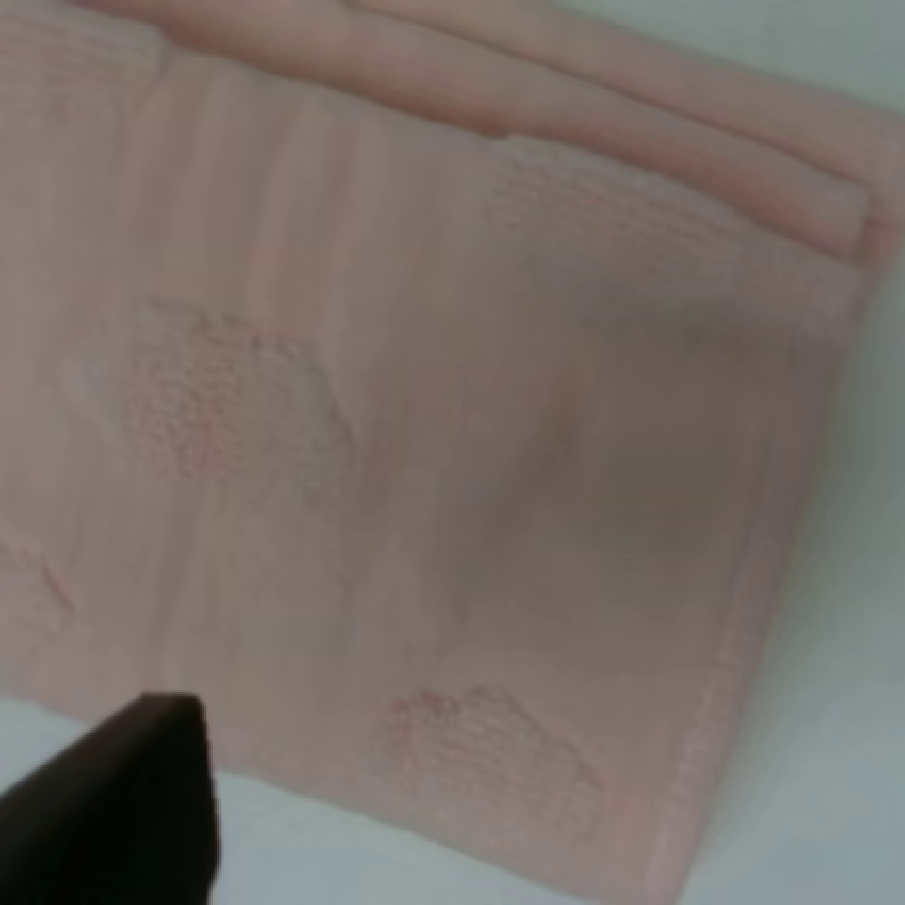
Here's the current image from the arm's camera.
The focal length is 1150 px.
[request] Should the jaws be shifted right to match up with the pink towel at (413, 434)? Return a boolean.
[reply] False
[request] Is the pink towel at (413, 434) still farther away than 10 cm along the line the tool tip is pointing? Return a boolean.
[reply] False
